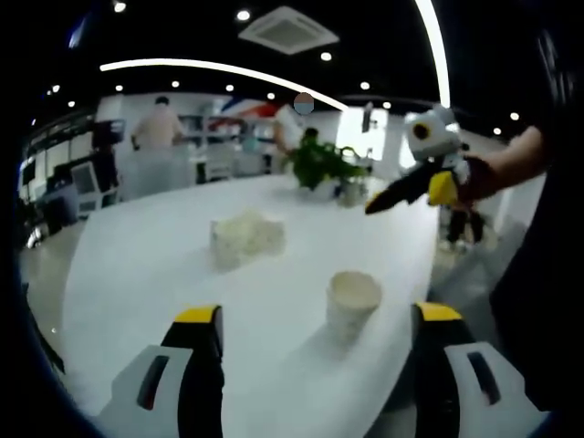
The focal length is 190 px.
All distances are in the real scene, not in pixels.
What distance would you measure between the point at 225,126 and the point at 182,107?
1.36 metres

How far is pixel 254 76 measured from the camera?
2995mm

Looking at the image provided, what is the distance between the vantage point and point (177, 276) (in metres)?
0.32

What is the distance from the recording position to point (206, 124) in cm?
396.3

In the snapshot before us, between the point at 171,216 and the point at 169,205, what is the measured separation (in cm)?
15.3

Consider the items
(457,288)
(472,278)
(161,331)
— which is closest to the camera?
(161,331)

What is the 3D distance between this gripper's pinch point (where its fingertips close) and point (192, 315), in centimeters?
7.6

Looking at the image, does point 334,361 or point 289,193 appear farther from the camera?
point 289,193

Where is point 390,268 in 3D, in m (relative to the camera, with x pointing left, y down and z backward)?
(-0.191, 0.109, -0.444)

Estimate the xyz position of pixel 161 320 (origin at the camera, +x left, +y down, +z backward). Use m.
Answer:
(0.244, 0.155, -0.212)

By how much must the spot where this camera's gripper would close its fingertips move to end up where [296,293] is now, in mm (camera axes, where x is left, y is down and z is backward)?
(27, 76, -216)

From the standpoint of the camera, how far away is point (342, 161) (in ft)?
2.73

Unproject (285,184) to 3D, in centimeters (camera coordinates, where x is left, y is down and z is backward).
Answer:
(16.9, -24.6, -118.1)

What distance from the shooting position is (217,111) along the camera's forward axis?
4.03m

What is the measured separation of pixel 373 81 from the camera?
11.081 feet

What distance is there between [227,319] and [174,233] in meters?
0.37

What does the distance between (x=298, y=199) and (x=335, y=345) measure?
738 mm

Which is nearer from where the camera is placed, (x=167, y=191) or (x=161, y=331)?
(x=161, y=331)

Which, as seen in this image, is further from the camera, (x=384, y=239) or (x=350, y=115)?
(x=350, y=115)

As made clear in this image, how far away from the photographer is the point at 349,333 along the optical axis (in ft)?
0.81

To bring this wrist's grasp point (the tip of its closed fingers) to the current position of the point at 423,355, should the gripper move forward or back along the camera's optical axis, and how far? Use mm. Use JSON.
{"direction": "back", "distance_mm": 60}

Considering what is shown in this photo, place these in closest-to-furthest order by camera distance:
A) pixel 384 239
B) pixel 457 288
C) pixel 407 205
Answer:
1. pixel 457 288
2. pixel 384 239
3. pixel 407 205

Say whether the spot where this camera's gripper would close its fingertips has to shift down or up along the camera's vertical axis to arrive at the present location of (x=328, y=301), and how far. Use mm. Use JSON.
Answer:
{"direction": "down", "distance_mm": 45}

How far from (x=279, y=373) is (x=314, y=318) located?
0.11 metres

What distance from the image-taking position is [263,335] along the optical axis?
9.63 inches

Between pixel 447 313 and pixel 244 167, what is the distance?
10.274ft

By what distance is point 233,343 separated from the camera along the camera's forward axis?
220 millimetres
